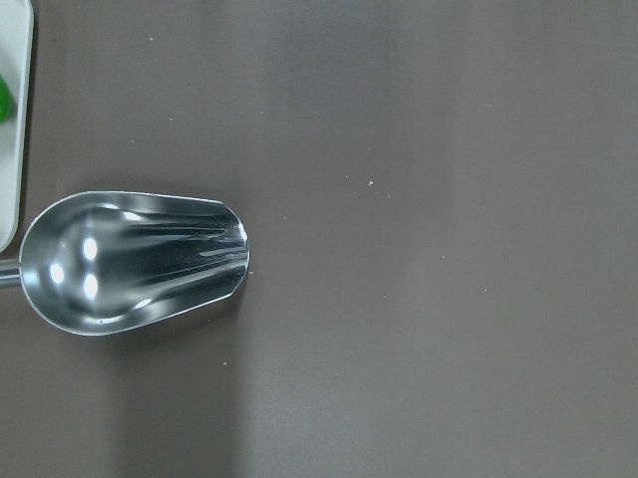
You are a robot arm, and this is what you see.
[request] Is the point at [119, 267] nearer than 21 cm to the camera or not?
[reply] nope
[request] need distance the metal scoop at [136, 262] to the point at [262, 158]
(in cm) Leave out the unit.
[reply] 12.0
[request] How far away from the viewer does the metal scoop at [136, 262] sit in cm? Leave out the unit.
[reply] 33.0
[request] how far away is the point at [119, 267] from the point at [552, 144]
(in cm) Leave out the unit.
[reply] 33.7
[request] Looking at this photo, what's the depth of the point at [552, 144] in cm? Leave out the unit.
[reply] 35.6
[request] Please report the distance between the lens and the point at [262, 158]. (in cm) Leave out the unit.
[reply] 35.2
